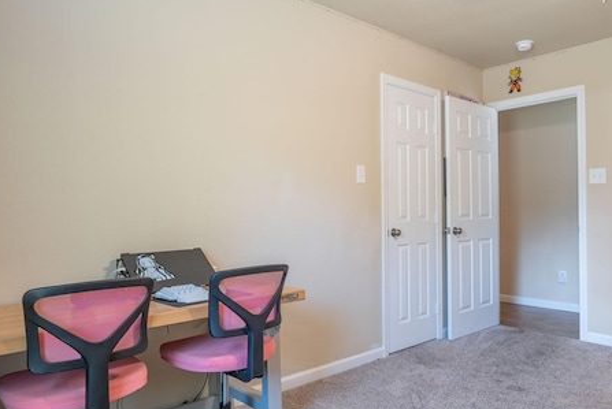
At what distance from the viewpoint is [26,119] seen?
2.01 metres

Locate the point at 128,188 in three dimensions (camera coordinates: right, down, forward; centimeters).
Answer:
(-84, -8, 225)

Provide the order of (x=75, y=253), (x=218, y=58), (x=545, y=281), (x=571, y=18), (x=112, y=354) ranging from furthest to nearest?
(x=545, y=281) → (x=571, y=18) → (x=218, y=58) → (x=75, y=253) → (x=112, y=354)

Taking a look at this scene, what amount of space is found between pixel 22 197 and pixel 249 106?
3.99ft

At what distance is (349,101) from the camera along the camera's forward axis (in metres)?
3.17

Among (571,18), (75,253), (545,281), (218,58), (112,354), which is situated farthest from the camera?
(545,281)

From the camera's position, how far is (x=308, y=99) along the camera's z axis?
2.95 m

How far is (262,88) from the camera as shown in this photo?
272cm

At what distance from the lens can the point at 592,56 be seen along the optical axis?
141 inches

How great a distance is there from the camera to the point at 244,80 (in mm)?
2651

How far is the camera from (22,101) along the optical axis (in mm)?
2004

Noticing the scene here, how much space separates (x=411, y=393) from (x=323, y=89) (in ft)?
6.47

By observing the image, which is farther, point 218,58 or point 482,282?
point 482,282

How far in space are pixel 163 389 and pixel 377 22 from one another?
2.70 metres

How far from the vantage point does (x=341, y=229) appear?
3097 mm

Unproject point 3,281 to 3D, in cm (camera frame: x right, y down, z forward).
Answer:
(-122, 31, 195)

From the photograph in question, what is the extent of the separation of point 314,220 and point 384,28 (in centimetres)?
155

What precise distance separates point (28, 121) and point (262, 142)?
45.2 inches

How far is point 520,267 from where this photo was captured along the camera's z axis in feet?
16.7

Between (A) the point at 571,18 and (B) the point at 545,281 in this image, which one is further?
(B) the point at 545,281

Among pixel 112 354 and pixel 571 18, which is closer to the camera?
pixel 112 354

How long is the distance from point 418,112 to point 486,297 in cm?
181

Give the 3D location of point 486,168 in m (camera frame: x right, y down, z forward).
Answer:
(1.67, -0.33, 4.13)
